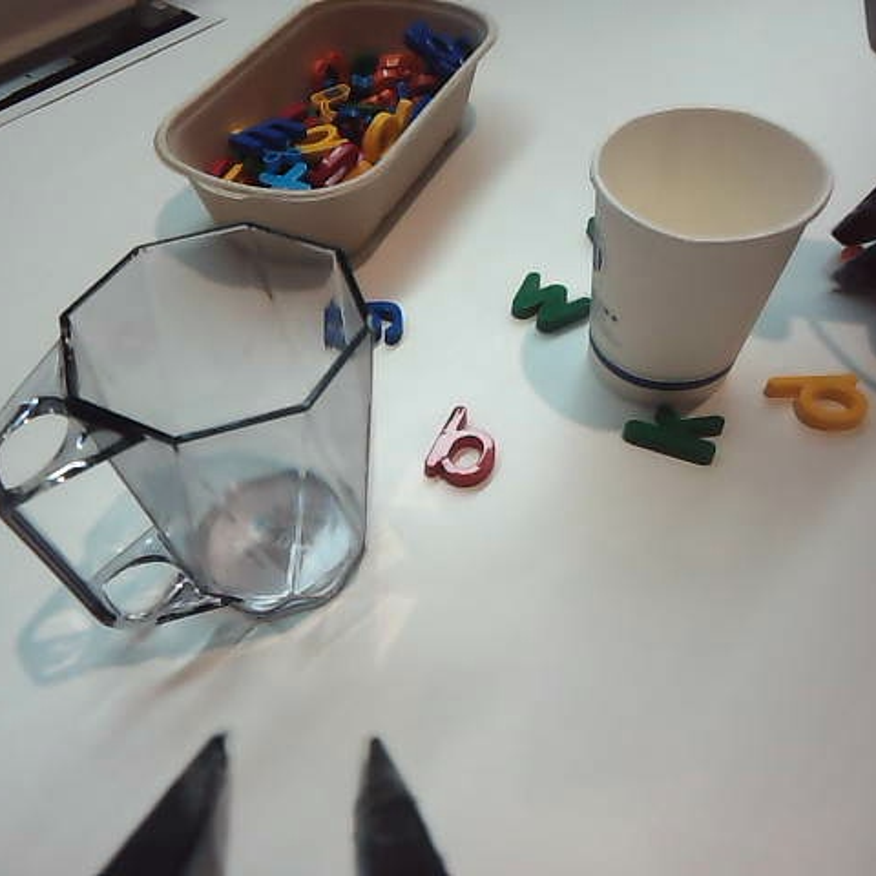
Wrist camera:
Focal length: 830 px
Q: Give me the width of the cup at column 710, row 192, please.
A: Looks like 2.6 inches.
